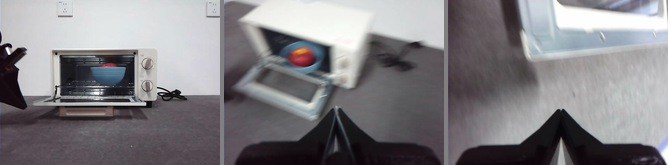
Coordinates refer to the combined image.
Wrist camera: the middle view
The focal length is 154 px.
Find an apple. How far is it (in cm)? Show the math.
Position in the image: (301, 56)
Endpoints: (290, 62), (313, 53)
Size in pixels = √((313 − 290)² + (62 − 53)²) = 25 px
Actual size ≈ 7.5 cm
Distance = focal length × actual size / size in pixels = 154 × 7.5 / 25 = 46.2 cm
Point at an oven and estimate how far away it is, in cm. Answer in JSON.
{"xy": [326, 31], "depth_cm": 43.9}
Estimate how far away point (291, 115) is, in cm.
50.6
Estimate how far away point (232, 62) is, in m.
0.633
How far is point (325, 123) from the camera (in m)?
0.098
